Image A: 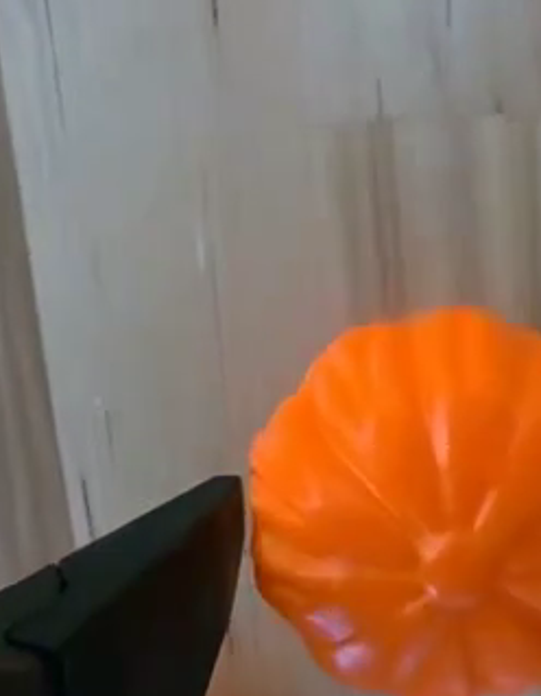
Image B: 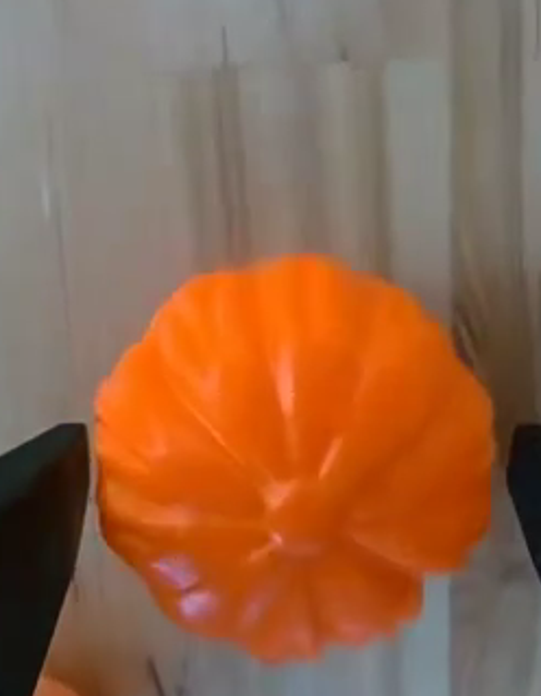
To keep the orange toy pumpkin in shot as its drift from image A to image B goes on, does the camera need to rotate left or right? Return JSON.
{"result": "left"}
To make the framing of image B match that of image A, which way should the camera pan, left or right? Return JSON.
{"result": "left"}
